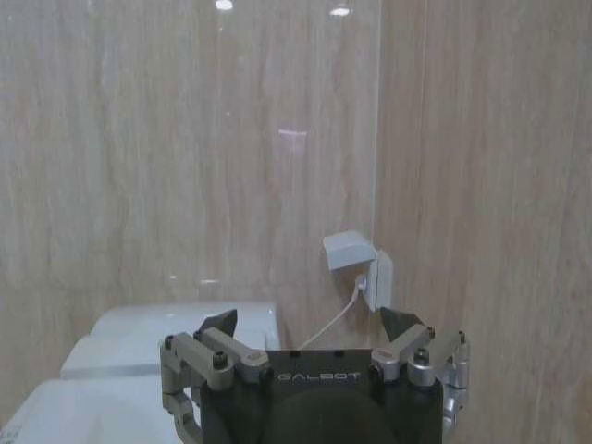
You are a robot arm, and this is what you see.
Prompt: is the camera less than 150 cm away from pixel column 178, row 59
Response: yes

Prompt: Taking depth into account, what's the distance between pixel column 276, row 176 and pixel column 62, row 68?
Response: 57.3 cm

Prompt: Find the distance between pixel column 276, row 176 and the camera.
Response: 81.0 cm

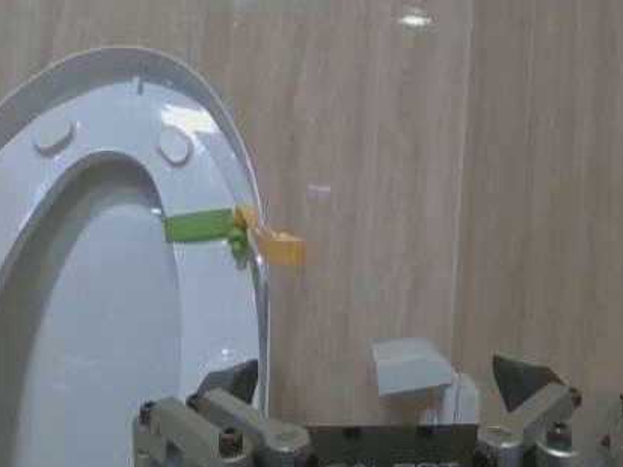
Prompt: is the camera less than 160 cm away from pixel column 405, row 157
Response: yes

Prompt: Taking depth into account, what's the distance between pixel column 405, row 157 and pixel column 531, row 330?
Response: 34.7 cm

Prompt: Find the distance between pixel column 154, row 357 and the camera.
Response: 55.9 cm

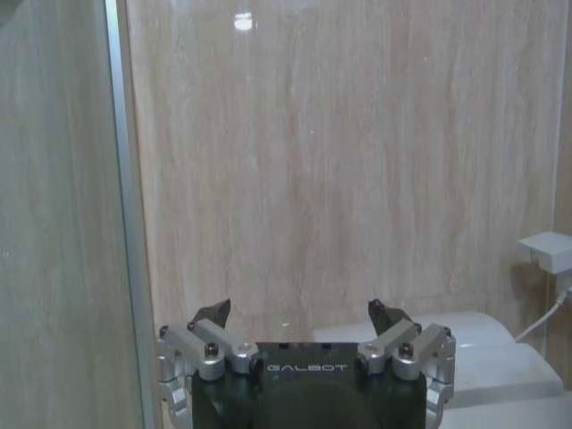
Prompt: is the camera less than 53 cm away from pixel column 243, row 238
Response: no

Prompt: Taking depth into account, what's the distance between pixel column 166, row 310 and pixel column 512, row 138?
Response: 95.0 cm

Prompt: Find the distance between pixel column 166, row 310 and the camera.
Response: 73.1 cm

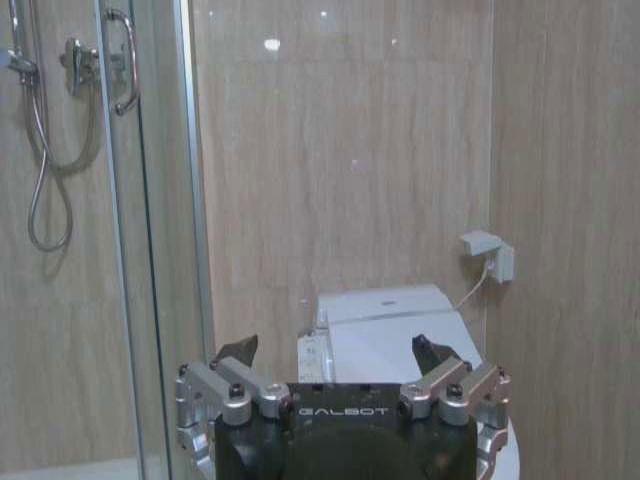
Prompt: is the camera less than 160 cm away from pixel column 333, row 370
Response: yes

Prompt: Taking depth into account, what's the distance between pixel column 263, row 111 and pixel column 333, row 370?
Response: 72.5 cm

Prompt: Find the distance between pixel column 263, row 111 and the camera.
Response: 116.2 cm

